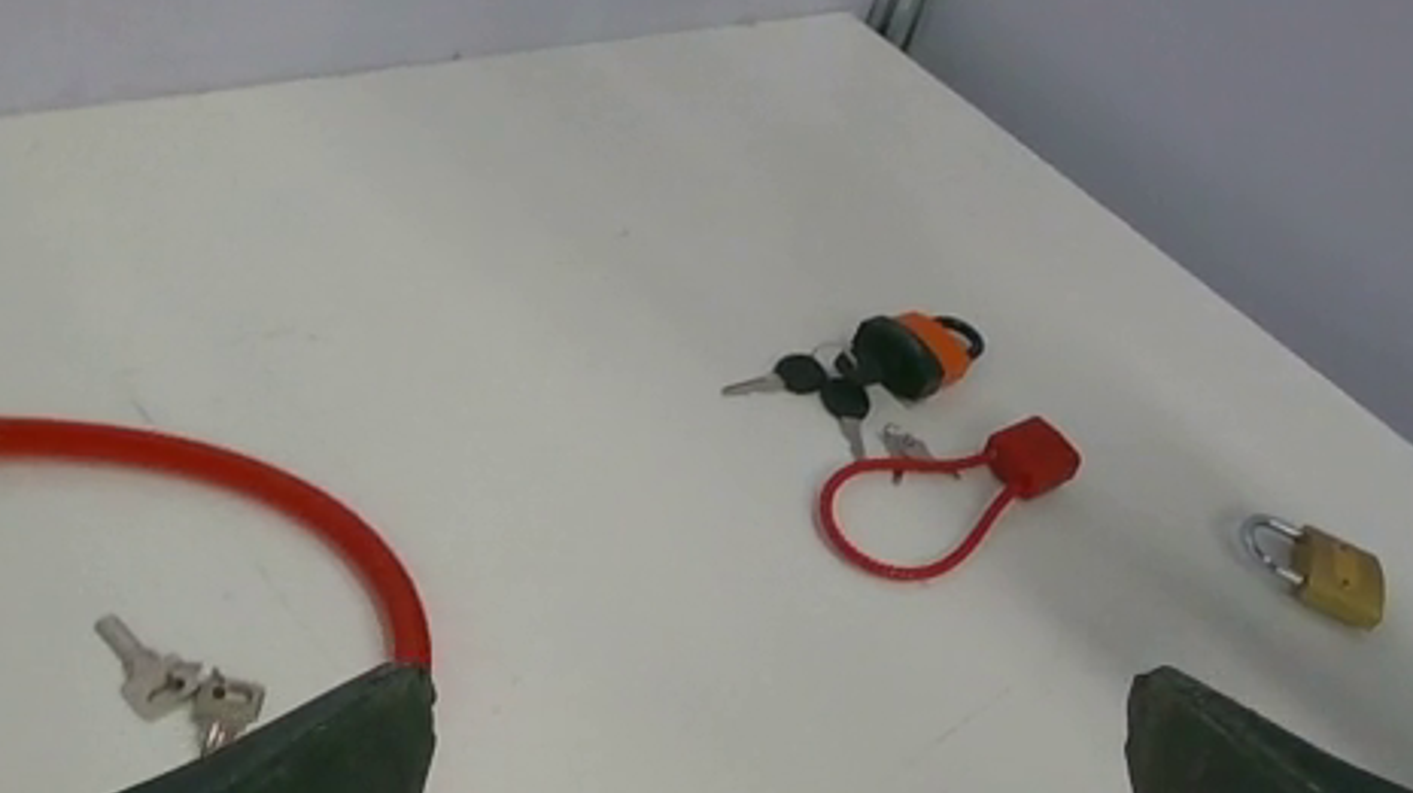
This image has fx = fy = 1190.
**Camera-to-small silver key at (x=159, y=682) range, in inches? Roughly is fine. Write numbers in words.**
fourteen inches

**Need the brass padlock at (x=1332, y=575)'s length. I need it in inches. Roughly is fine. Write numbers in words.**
three inches

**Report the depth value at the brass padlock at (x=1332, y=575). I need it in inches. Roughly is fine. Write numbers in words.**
twenty-two inches

